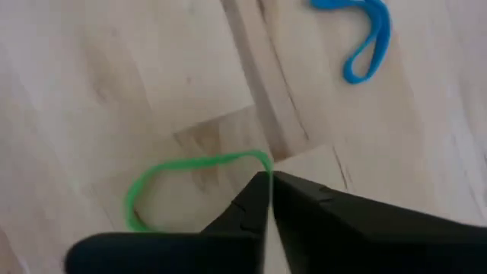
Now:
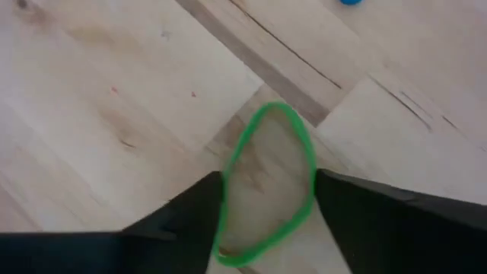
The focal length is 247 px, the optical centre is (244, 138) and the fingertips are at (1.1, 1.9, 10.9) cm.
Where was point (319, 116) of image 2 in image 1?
[282, 154]
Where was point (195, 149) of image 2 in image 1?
[165, 132]
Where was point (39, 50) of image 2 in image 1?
out of view
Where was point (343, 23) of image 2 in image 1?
[336, 92]
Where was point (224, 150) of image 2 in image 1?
[191, 146]
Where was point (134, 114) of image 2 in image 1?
[121, 72]
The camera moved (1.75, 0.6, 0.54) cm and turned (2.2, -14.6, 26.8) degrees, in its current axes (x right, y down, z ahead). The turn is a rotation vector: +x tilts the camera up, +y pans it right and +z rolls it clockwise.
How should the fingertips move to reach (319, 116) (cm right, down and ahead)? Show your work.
Same point in image 1: (282, 154)
Lens distortion: small
With the camera's turn undone = (282, 154) rotated by (-2.2, 14.6, -26.8) degrees = (354, 129)
Shift in x = 354 - 319 = 35 px
Pixels from centre = 354 - 244 = 110 px
Depth = (focal length × move right - pixels from centre × move ahead) / shift = (247 × 1.75 - 110 × 0.54) / 35 = (432.25 - 59.4) / 35 = 372.85 / 35 = 10.7 cm
Right of the camera = (x - centre x) × depth / focal length = (319 - 244) × 10.7 / 247 = 3.2 cm
Down from the camera = (y - centre y) × depth / focal length = (116 - 138) × 10.7 / 247 = -1.0 cm
From the fingertips = (right, down, depth) - fingertips = (3.2, -1.0, 10.7) - (1.1, 1.9, 10.9) = (2.1, -2.9, -0.2) cm
Between the fingers? no
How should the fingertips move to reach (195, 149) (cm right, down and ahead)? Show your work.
Same point in image 1: (165, 132)
Lens distortion: small
With the camera's turn undone = (165, 132) rotated by (-2.2, 14.6, -26.8) degrees = (236, 162)
Shift in x = 236 - 195 = 41 px
Pixels from centre = 236 - 244 = -8 px
Depth = (focal length × move right - pixels from centre × move ahead) / shift = (247 × 1.75 - (-8) × 0.54) / 41 = (432.25 - (-4.32)) / 41 = 436.57 / 41 = 10.6 cm
Right of the camera = (x - centre x) × depth / focal length = (195 - 244) × 10.6 / 247 = -2.1 cm
Down from the camera = (y - centre y) × depth / focal length = (149 - 138) × 10.6 / 247 = 0.5 cm
From the fingertips = (right, down, depth) - fingertips = (-2.1, 0.5, 10.6) - (1.1, 1.9, 10.9) = (-3.2, -1.4, -0.3) cm
Between the fingers? maybe
